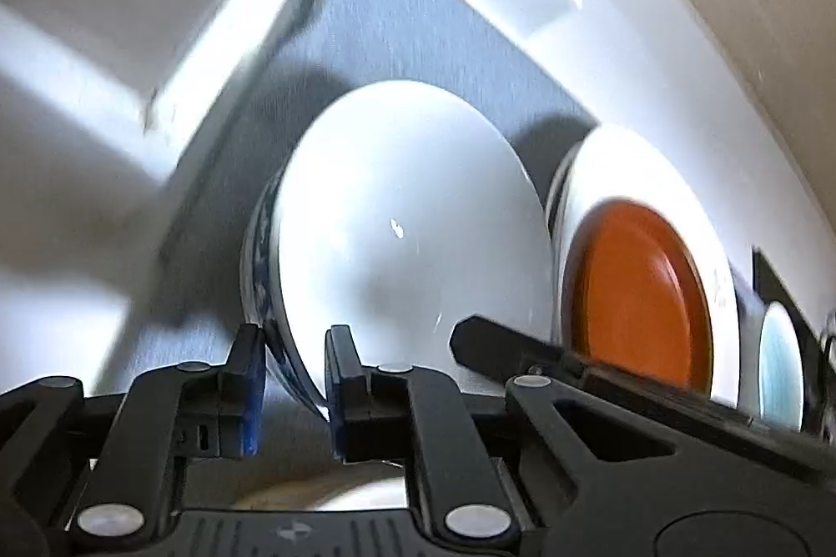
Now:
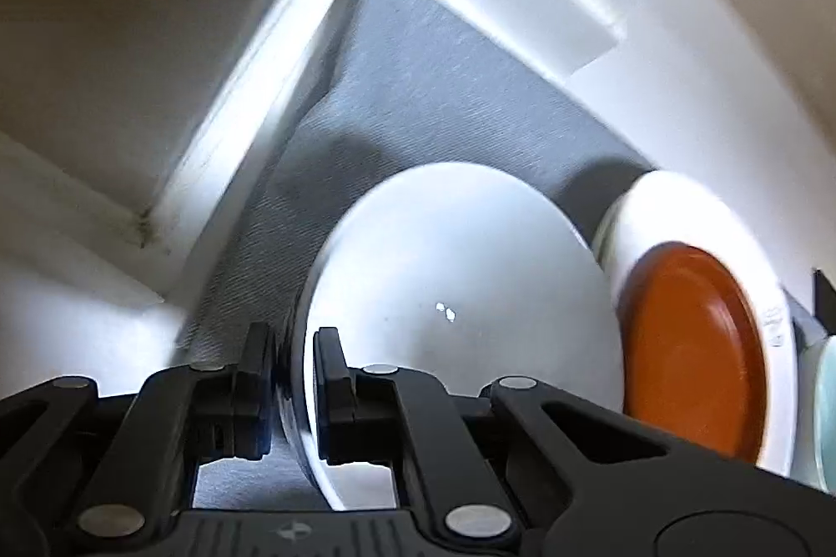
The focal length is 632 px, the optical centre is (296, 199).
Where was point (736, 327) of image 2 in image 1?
[681, 285]
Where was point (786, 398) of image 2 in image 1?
[730, 356]
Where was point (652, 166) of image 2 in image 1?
[599, 122]
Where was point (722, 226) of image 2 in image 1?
[669, 187]
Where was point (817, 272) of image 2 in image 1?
[757, 251]
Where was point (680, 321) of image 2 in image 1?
[628, 273]
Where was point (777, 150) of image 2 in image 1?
[720, 131]
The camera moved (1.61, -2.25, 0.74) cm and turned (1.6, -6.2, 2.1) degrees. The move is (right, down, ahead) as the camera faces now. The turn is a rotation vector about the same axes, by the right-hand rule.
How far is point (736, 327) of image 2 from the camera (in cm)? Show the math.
Same point in image 1: (681, 285)
Lens distortion: too large to triangulate
Estimated depth ≈ 30.1 cm
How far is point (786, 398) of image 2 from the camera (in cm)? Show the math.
Same point in image 1: (730, 356)
Lens distortion: too large to triangulate
Estimated depth ≈ 28.3 cm
